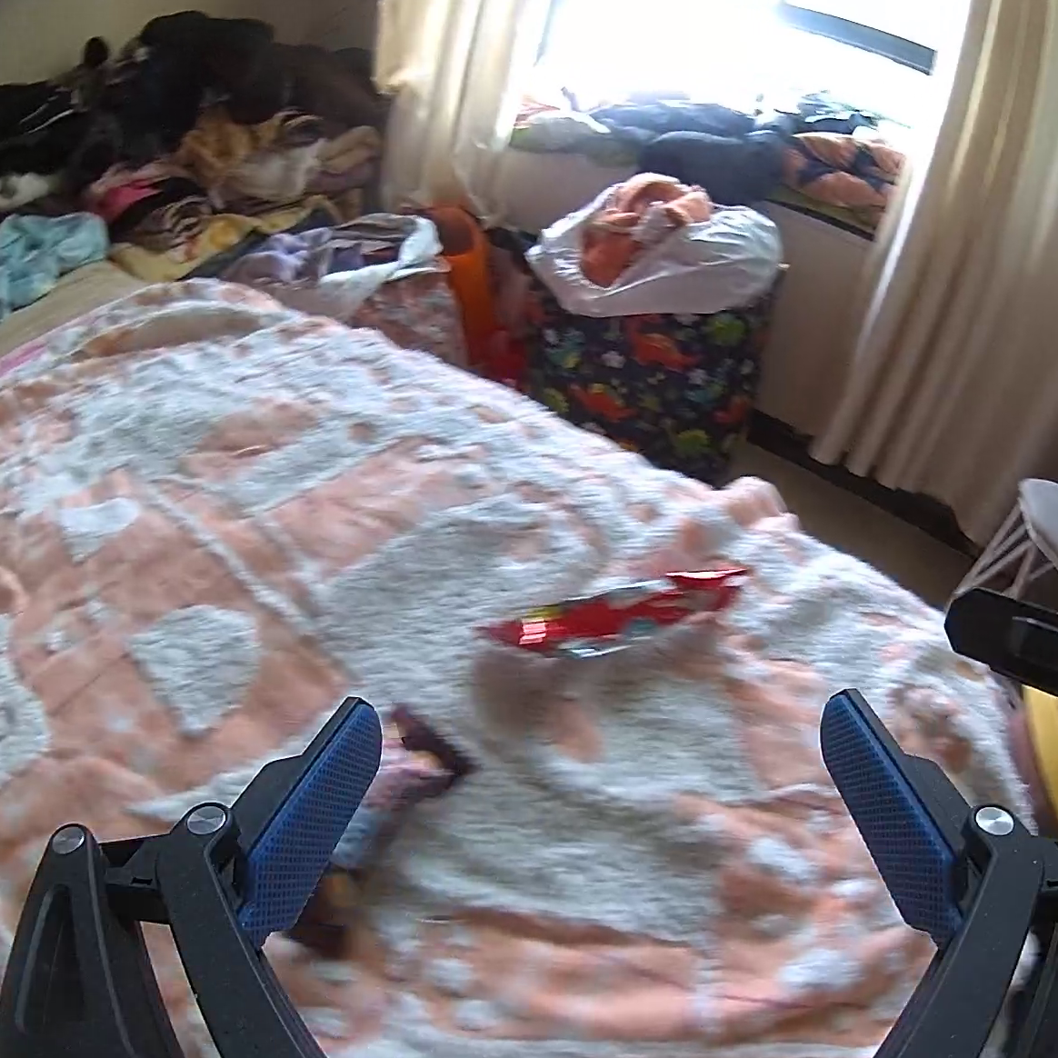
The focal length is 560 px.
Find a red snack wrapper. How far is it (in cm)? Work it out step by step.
Location: (613, 613)
Endpoints: (614, 589), (628, 642)
Span in pixels = √((628 - 614)² + (642 - 589)²) = 55 px
Real span ≈ 2.1 cm
Depth = focal length × real span / span in pixels = 560 × 2.1 / 55 = 21.4 cm
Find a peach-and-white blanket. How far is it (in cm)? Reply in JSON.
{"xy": [141, 541], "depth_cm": 19.2}
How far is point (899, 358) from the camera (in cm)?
102.3
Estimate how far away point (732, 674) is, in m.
0.220
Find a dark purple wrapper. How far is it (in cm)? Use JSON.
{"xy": [423, 768], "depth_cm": 15.1}
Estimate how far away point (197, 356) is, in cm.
33.5
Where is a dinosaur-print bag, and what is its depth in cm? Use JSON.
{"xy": [650, 386], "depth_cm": 103.2}
